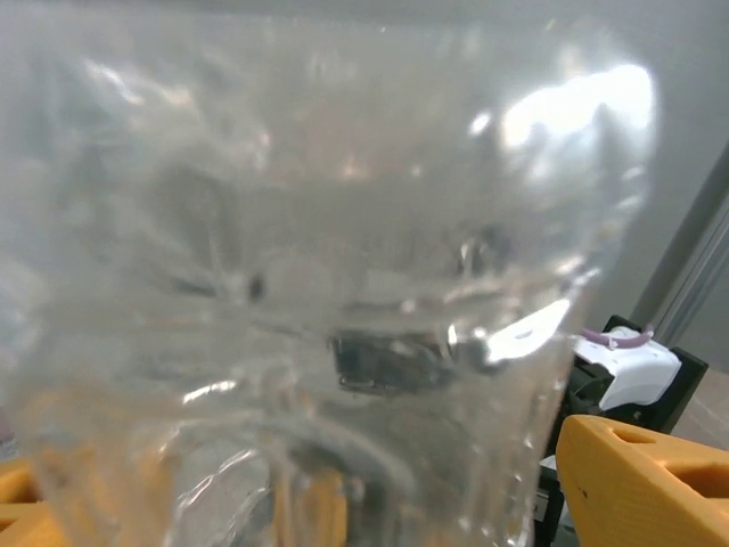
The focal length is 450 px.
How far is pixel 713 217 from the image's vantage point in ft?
2.110

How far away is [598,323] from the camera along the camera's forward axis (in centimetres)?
75.5

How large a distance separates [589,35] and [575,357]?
494 millimetres

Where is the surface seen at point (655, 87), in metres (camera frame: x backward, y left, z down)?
(-0.613, -0.409, -0.258)

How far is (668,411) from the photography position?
409 millimetres

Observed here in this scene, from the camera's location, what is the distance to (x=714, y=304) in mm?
685

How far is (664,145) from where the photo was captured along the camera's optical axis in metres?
0.637

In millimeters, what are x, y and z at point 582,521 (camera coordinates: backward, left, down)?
(-84, -42, 47)

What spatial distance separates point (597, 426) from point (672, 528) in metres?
0.024

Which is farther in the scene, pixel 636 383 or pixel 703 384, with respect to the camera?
pixel 703 384

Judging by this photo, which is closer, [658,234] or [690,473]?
[690,473]

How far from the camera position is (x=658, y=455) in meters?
0.072

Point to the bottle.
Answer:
[319,251]

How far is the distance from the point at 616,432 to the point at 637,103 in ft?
2.265

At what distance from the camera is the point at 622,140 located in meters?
0.634

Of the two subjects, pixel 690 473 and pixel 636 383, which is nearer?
pixel 690 473

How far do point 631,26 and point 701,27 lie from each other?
0.090 m

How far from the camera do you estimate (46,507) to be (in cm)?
6.1
